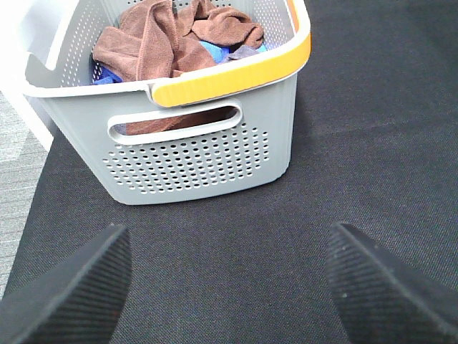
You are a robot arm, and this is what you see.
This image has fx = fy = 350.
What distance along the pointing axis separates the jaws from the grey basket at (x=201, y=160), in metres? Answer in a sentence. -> Along the tool axis, the grey basket at (x=201, y=160) sits beyond the tool tip by 0.242 metres.
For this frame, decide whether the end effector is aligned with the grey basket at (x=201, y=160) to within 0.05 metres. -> Nope.
